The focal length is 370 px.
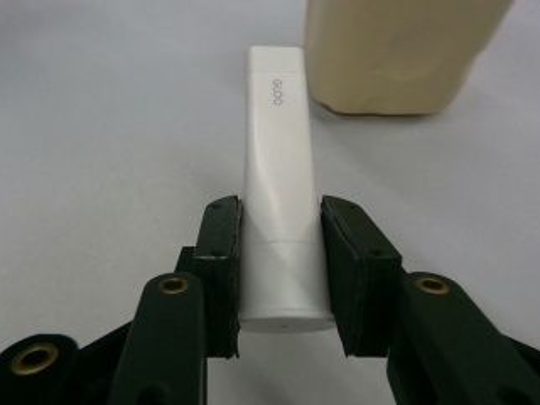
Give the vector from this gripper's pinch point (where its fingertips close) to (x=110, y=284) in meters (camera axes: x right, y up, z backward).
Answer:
(-0.068, -0.027, -0.035)

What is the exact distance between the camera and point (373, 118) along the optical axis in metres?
0.211

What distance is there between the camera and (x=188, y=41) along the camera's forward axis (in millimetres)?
249

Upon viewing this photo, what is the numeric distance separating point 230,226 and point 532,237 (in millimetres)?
159

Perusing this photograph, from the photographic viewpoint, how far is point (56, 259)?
153 mm

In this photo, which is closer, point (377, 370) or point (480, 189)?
point (377, 370)

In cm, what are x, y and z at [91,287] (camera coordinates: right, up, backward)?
(-7.3, -3.5, -14.6)

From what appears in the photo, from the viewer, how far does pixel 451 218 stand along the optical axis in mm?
175

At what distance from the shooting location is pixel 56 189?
0.173 meters

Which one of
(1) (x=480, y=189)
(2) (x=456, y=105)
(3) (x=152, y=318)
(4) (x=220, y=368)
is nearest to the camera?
(3) (x=152, y=318)

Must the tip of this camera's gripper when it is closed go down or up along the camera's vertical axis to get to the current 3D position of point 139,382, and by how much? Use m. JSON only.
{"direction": "down", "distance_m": 0.017}

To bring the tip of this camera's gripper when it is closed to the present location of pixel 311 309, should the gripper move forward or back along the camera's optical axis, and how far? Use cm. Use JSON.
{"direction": "back", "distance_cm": 3.9}

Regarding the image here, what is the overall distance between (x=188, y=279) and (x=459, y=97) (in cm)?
21.9

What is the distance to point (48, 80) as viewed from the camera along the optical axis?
0.220 m

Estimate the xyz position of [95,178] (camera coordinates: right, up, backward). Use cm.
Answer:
(-8.8, 1.2, -17.8)

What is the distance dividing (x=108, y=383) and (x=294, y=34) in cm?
25.1

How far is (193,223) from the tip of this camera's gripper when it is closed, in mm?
65

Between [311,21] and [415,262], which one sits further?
[311,21]

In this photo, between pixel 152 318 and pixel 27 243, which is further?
pixel 27 243

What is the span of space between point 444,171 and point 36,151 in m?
0.213

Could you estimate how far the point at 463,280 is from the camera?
0.158 m

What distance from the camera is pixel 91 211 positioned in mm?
167

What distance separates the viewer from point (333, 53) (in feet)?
0.579

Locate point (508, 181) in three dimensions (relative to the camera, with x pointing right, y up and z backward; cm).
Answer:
(11.9, 1.1, -19.0)

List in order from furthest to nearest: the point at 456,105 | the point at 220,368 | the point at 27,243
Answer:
the point at 456,105, the point at 27,243, the point at 220,368

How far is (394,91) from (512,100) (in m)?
0.090

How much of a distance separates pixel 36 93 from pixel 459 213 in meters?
0.244
